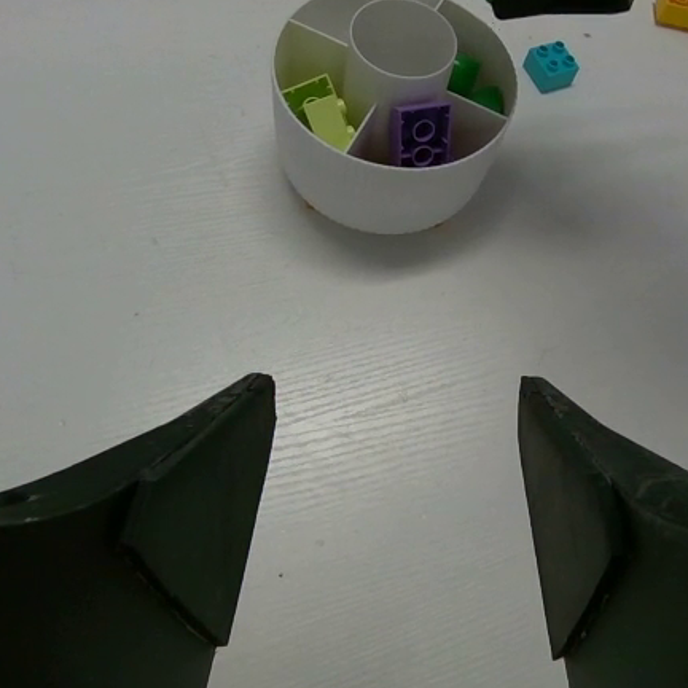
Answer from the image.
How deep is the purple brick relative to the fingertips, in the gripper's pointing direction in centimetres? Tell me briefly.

Close to 23.1 centimetres.

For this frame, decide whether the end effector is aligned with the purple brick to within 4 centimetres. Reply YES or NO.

NO

